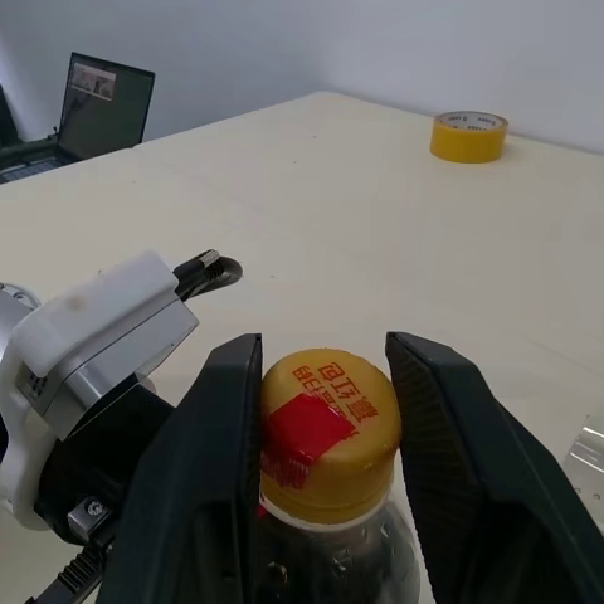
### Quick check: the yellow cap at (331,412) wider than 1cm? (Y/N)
Y

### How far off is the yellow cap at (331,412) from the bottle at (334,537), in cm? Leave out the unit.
2.8

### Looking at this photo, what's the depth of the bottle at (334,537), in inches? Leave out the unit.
3.7

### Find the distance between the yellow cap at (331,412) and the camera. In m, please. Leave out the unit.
0.084

